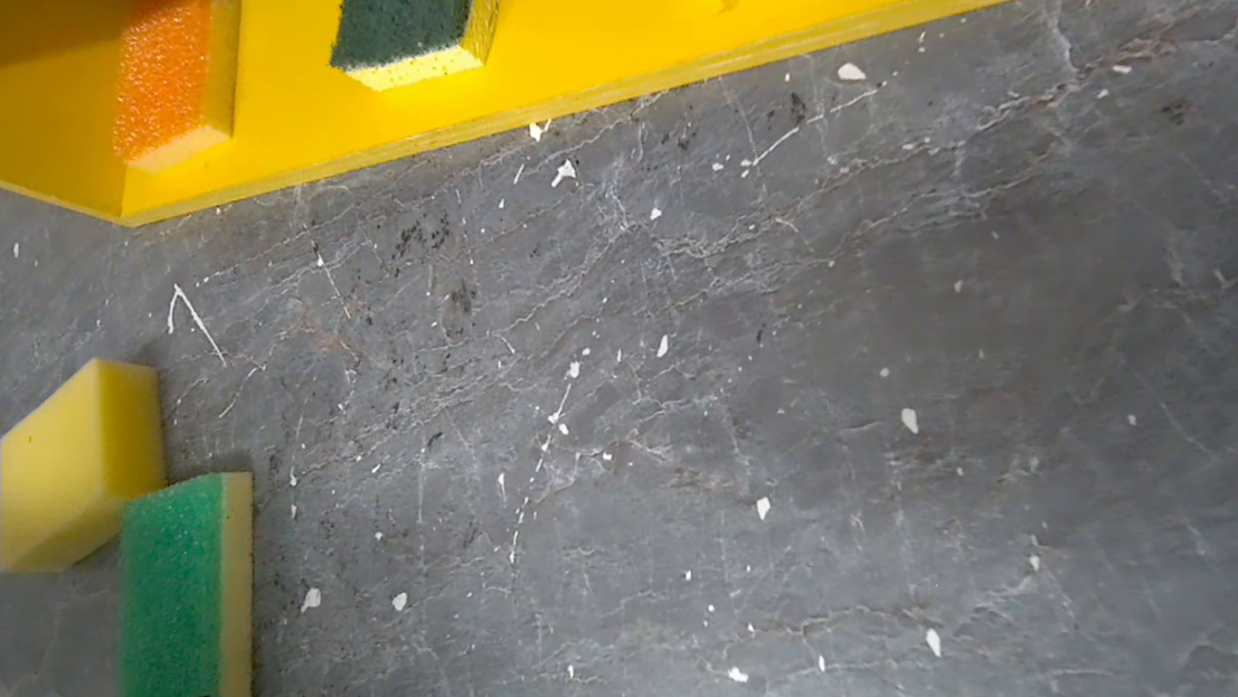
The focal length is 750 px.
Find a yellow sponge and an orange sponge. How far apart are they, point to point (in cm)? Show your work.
Yellow sponge: pixel (81, 454), depth ≈ 36.8 cm
Orange sponge: pixel (170, 86), depth ≈ 37.4 cm
Offset in the image plane ≈ 17.5 cm
Depth offset = 37.4 − 36.8 = 0.6 cm
Distance = √(offset in the image plane² + depth offset²) = √(17.5² + 0.6²) = 17.5 cm
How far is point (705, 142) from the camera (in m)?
0.261
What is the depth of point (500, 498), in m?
0.280
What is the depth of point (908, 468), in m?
0.213
